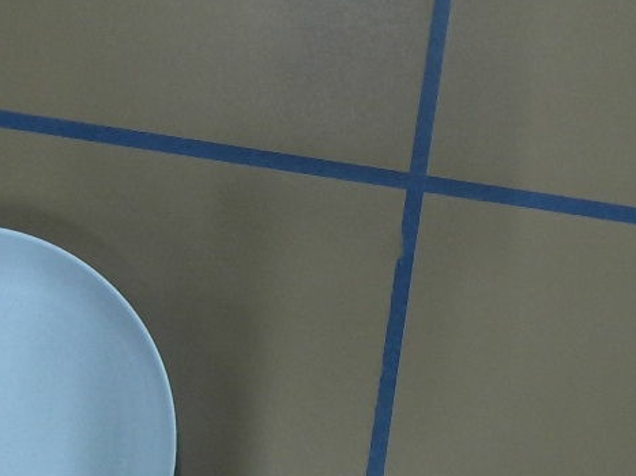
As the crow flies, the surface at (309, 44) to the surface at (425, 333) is 184 mm.
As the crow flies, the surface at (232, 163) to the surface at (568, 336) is 223 mm.
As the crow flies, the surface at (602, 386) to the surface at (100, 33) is 360 mm.
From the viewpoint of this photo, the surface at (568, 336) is 367 mm away.
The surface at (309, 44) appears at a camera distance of 375 mm.
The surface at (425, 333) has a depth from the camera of 365 mm.
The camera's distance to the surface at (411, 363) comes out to 363 mm.
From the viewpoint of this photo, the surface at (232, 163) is 369 mm away.
